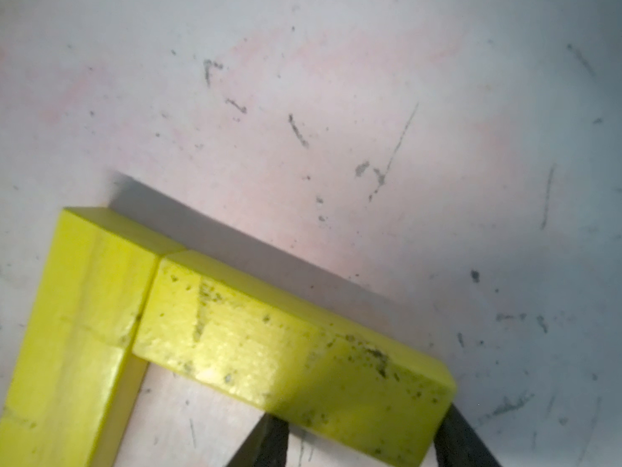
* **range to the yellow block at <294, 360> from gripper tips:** 1.2 in.
